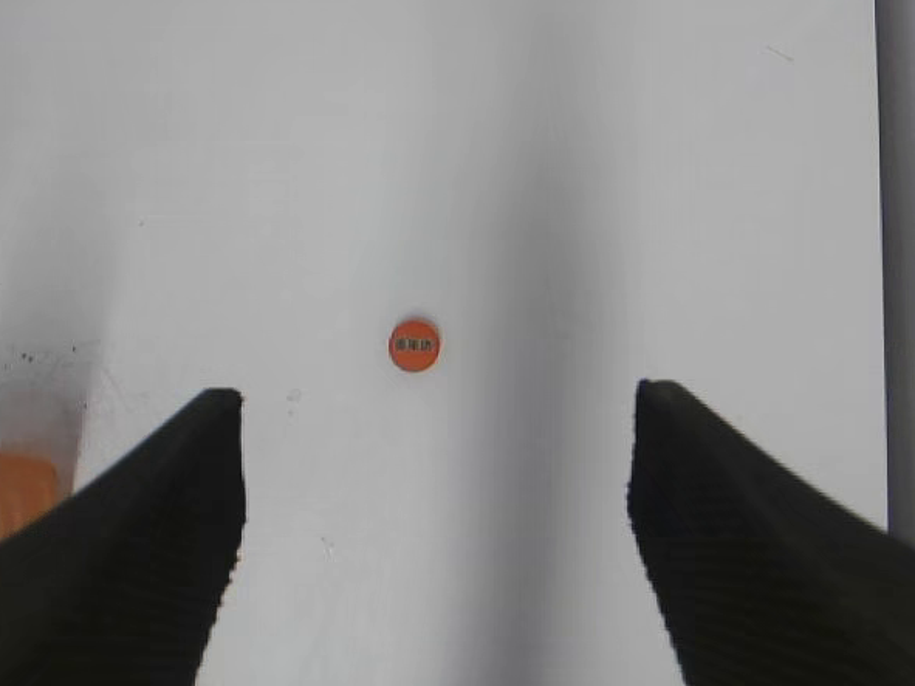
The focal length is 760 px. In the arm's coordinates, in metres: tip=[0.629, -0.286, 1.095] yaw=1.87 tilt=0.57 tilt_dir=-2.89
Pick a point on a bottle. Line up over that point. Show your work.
Bottle: at (0, 483)
Going straight down, the gripper lands at: (415, 406)
Gap right in the picture ≈ -0.202 m
Gap up in the picture ≈ -0.034 m
Picture right, in the arm's axes = (cos(yaw), sin(yaw)) = (cos(1.87), sin(1.87)) = (-0.295, 0.956)
Picture up, in the arm's axes = (-sin(yaw), cos(yaw)) = (-0.956, -0.295)
Move = gap right · picture right + gap up · picture up = -0.202 · (-0.295, 0.956) + (-0.034) · (-0.956, -0.295) = (0.092, -0.183) m
Target = tip + move = (0.629, -0.286) + (0.092, -0.183) = (0.721, -0.469) m
Distance to move = √(0.092² + (-0.183)²) = 0.205 m
Lined up already (within 0.02 m)? 0.205 ≥ 0.02, so no
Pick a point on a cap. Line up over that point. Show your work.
Cap: at (414, 347)
Going straight down, the gripper lands at: (415, 406)
Gap right in the picture ≈ 0.000 m
Gap up in the picture ≈ 0.033 m
Picture right, in the arm's axes = (cos(yaw), sin(yaw)) = (cos(1.87), sin(1.87)) = (-0.295, 0.956)
Picture up, in the arm's axes = (-sin(yaw), cos(yaw)) = (-0.956, -0.295)
Move = gap right · picture right + gap up · picture up = 0.000 · (-0.295, 0.956) + 0.033 · (-0.956, -0.295) = (-0.032, -0.010) m
Target = tip + move = (0.629, -0.286) + (-0.032, -0.010) = (0.597, -0.296) m
Distance to move = √((-0.032)² + (-0.010)²) = 0.034 m
Lined up already (within 0.02 m)? 0.034 ≥ 0.02, so no
